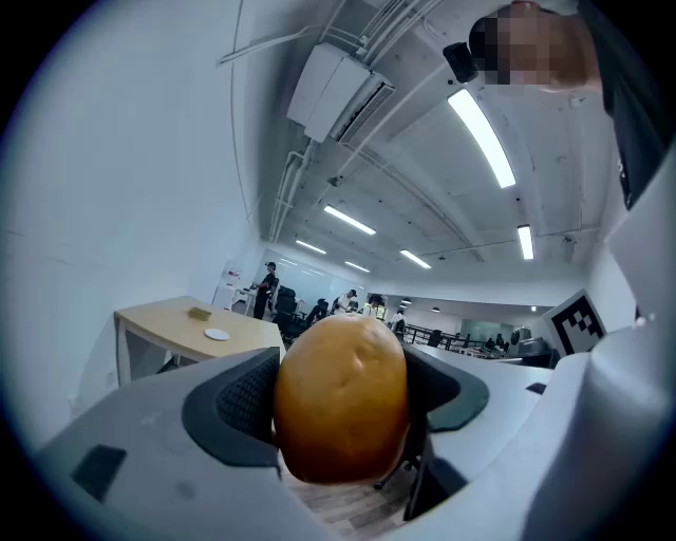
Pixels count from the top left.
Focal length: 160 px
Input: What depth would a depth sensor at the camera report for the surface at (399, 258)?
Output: 583 cm.
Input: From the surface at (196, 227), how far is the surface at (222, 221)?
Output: 55 cm.
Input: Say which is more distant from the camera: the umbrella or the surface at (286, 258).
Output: I can't tell, because I don't see any umbrella.
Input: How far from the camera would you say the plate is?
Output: 75 cm.
